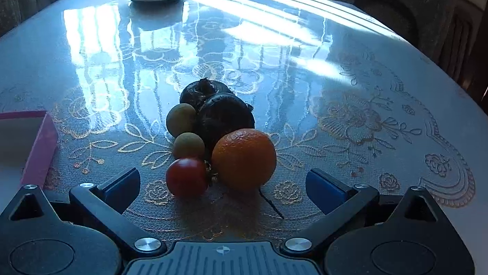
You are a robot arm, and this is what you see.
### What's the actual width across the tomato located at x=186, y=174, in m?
Approximately 0.025 metres.

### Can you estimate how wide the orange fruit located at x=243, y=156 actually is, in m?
Approximately 0.039 metres.

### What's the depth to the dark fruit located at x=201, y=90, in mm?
Approximately 219 millimetres.

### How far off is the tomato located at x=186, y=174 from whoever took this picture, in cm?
Approximately 14.9 centimetres.

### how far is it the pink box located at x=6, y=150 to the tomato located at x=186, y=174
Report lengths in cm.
Approximately 17.0 centimetres.

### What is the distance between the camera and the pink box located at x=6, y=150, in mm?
Approximately 165 millimetres.

